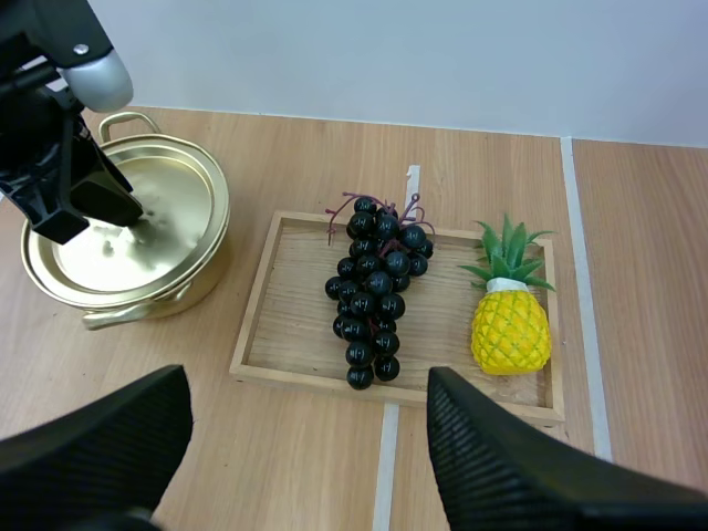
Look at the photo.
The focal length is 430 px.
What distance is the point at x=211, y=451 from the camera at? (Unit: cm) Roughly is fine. 34 cm.
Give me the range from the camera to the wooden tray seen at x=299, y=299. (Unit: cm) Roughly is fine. 39 cm.
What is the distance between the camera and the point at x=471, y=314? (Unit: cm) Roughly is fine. 37 cm.
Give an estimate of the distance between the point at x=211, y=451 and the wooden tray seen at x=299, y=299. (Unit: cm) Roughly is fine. 14 cm.
